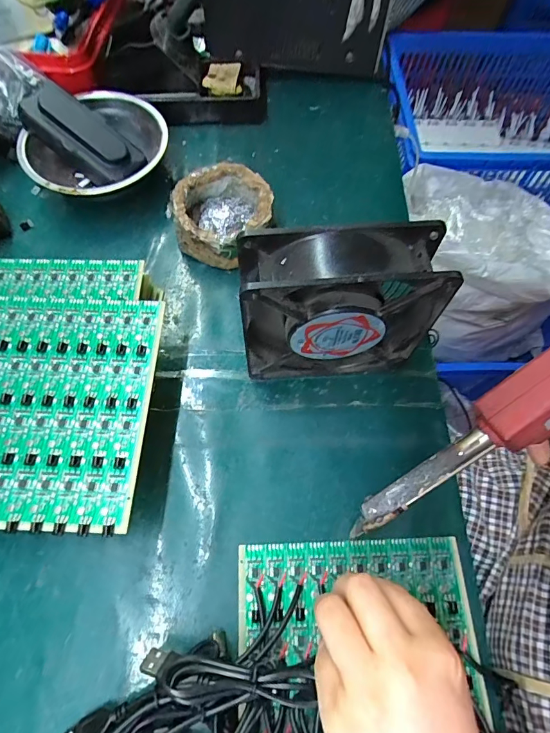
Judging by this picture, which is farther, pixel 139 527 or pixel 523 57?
pixel 523 57

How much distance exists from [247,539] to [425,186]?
36.77 inches

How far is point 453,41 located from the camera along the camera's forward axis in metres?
1.18

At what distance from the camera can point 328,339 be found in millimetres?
264

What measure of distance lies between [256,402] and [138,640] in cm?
16.6

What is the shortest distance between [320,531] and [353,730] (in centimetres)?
11.2

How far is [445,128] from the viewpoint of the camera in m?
1.23

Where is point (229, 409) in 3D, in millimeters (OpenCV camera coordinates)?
(-34, 32, 304)

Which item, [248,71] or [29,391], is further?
[248,71]

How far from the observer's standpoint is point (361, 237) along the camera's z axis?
22.4 cm

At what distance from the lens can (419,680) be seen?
170mm

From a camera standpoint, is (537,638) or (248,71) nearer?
(537,638)

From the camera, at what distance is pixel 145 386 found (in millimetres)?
266

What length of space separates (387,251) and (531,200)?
3.233 feet

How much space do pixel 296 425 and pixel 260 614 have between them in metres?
0.12

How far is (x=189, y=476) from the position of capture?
11.21 inches

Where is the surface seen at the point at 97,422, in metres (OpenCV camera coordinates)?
(-0.111, 0.035, 0.256)

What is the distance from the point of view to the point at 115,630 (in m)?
0.25

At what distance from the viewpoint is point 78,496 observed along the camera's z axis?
0.24m

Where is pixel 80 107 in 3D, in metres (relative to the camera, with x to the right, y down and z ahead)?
(-0.168, -0.224, 0.353)

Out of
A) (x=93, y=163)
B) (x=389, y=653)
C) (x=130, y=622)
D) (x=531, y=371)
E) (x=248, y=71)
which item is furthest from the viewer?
(x=248, y=71)

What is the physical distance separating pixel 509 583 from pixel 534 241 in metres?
0.85

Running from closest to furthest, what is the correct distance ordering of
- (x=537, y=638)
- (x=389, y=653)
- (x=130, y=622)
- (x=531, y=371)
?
1. (x=389, y=653)
2. (x=531, y=371)
3. (x=130, y=622)
4. (x=537, y=638)
